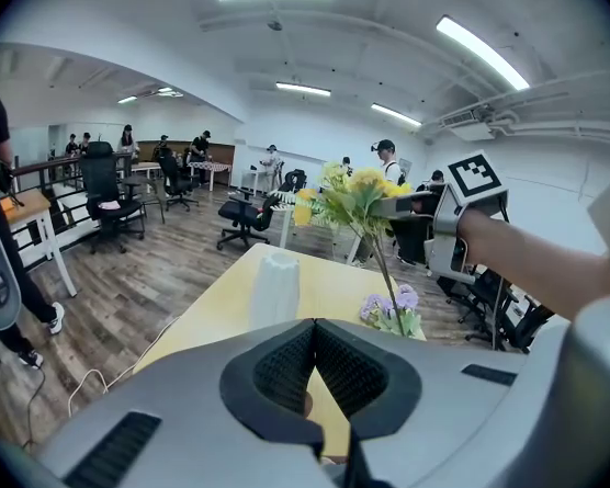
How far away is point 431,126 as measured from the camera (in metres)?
3.392

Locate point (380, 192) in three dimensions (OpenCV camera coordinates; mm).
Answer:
(113, -78, 229)

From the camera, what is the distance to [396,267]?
105.26 inches

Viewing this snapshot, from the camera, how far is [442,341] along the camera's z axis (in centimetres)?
132.6

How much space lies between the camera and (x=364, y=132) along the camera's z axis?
4.490 meters

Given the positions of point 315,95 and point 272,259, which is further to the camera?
point 315,95

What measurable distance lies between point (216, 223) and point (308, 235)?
5.427ft

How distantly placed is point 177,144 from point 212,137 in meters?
1.643

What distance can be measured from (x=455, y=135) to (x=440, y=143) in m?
0.735

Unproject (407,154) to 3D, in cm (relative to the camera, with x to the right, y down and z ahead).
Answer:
(346.0, -305.2, 460.3)

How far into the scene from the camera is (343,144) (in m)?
4.738

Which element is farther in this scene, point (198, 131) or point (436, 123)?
point (198, 131)

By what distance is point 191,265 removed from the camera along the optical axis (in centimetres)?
160.6

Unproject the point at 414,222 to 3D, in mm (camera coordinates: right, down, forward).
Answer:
(146, -29, 195)

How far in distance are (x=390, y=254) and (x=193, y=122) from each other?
757.6 centimetres

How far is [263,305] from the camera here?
0.210 m

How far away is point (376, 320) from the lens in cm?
40.7

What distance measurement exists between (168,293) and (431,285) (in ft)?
11.518

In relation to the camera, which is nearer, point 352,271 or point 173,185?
point 352,271

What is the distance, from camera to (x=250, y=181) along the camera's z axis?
5.443 m

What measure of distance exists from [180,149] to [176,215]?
470.9cm

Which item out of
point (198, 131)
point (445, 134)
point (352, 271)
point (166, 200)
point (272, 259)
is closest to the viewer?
point (272, 259)

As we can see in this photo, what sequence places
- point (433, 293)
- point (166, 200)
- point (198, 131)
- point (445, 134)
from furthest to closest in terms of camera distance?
1. point (198, 131)
2. point (445, 134)
3. point (166, 200)
4. point (433, 293)
